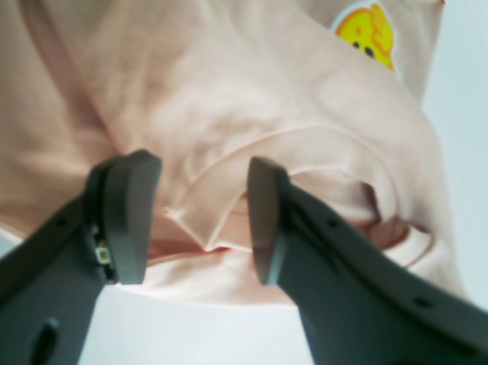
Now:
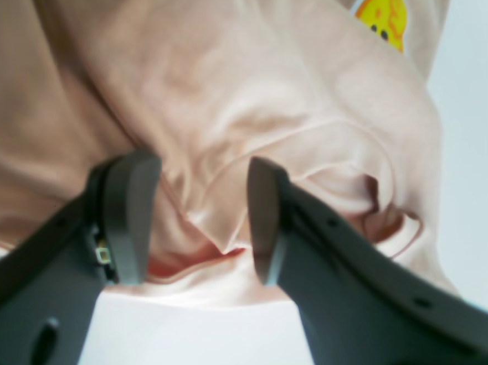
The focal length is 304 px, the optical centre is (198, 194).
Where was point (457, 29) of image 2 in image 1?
[455, 42]
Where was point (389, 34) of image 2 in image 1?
[375, 51]
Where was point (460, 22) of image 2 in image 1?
[457, 35]
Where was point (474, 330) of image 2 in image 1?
on the gripper
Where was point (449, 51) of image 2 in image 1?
[449, 63]
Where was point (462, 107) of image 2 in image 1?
[472, 114]
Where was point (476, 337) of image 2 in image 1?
on the gripper
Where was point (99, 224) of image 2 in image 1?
on the gripper
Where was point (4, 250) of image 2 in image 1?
hidden
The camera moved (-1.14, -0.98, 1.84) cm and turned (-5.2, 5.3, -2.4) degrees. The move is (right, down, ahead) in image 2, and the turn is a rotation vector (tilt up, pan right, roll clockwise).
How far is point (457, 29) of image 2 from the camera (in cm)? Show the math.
In image 1: (455, 42)
Lens distortion: small
With the camera's turn undone = (455, 42) rotated by (5.2, -5.3, 2.4) degrees = (427, 29)
Shift in x = 427 - 457 = -30 px
Pixels from centre = 427 - 198 = 229 px
Depth = (focal length * move right - pixels from centre * move ahead) / shift = (304 * (-1.14) - 229 * 1.84) / (-30) = (-346.56 - 421.36) / (-30) = -767.92 / (-30) = 25.6 cm
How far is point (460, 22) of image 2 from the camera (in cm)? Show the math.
In image 1: (457, 35)
Lens distortion: small
With the camera's turn undone = (457, 35) rotated by (5.2, -5.3, 2.4) degrees = (430, 22)
Shift in x = 430 - 460 = -30 px
Pixels from centre = 430 - 198 = 232 px
Depth = (focal length * move right - pixels from centre * move ahead) / shift = (304 * (-1.14) - 232 * 1.84) / (-30) = (-346.56 - 426.88) / (-30) = -773.44 / (-30) = 25.8 cm
